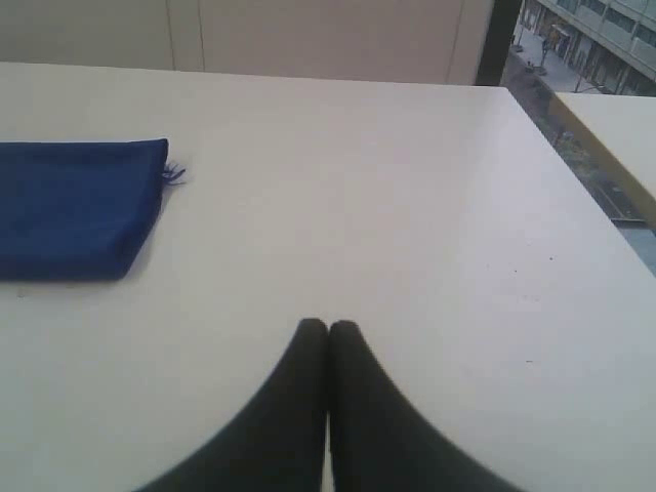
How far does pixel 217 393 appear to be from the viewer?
0.29 m

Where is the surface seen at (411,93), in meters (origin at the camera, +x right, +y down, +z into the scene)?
(0.114, -0.175, 0.678)

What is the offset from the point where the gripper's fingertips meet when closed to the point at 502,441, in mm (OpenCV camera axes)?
(96, 86, 156)

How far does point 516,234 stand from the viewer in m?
0.43

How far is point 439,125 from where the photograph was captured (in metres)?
0.60

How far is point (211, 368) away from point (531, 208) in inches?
12.59

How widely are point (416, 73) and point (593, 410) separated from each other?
0.67 m

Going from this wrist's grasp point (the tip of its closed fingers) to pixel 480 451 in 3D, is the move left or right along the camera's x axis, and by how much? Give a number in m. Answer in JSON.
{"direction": "right", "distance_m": 0.082}

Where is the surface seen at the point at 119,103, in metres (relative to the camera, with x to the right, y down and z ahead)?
(-0.246, -0.144, 0.604)

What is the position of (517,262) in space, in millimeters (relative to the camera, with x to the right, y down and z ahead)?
(150, 31, 400)

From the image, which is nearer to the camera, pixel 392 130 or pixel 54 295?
pixel 54 295

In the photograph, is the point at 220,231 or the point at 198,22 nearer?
the point at 220,231

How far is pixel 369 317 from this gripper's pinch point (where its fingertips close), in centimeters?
22.9

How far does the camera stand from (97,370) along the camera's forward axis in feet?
0.98

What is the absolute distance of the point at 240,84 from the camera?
0.67 m

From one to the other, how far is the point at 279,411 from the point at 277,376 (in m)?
0.01

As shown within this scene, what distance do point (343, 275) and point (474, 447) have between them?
0.488 feet

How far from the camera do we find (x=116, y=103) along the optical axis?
0.60 meters

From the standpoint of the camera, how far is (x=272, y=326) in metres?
0.33

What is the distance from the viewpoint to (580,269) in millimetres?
399

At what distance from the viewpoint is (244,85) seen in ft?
2.20

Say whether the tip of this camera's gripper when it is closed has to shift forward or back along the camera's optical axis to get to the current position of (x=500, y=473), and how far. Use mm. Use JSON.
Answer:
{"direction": "forward", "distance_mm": 142}

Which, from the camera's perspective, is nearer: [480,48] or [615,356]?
[615,356]

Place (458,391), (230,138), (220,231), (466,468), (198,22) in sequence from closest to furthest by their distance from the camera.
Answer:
1. (466,468)
2. (458,391)
3. (220,231)
4. (230,138)
5. (198,22)

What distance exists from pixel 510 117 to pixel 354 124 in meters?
0.20

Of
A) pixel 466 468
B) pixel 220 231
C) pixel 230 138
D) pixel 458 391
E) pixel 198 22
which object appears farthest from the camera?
pixel 198 22
